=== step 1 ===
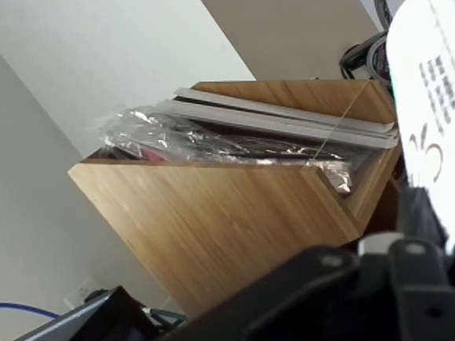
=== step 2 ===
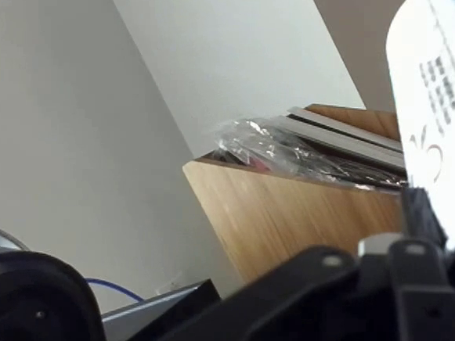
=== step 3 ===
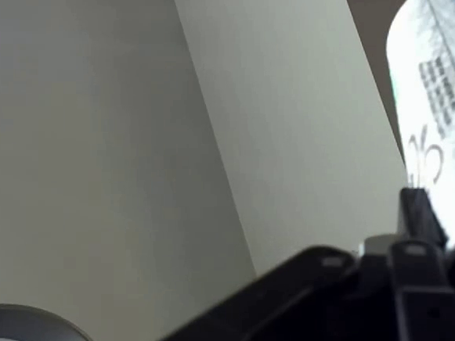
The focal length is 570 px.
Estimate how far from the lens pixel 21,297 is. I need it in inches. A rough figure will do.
37 inches.
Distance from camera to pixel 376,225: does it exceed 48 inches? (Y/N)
N.
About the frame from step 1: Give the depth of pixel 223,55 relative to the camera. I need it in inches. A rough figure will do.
36 inches.
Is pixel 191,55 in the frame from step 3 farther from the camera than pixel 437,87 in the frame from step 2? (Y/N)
Y.
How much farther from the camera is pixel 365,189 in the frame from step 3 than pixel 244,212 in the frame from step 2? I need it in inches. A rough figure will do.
21 inches.
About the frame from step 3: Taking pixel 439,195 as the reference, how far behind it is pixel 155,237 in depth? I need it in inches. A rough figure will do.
37 inches.
